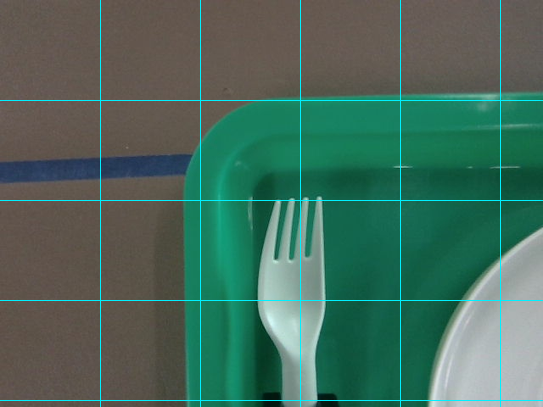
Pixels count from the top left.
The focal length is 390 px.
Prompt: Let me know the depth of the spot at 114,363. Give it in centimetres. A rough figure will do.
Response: 18

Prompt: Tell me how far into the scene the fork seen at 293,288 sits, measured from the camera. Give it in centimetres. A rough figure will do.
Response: 15

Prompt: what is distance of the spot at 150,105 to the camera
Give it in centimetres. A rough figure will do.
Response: 18

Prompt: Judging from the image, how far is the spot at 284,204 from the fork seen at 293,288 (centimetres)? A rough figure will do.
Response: 4

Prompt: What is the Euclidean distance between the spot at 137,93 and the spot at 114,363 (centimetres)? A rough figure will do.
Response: 12

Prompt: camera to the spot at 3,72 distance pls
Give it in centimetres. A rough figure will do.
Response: 18

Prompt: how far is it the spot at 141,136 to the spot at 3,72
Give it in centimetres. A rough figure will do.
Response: 7

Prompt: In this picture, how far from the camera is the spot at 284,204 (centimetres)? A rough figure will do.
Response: 18

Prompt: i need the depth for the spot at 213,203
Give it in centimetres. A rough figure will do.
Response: 15

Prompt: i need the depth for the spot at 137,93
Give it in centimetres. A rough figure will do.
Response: 18

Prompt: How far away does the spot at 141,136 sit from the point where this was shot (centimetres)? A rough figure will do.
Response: 18

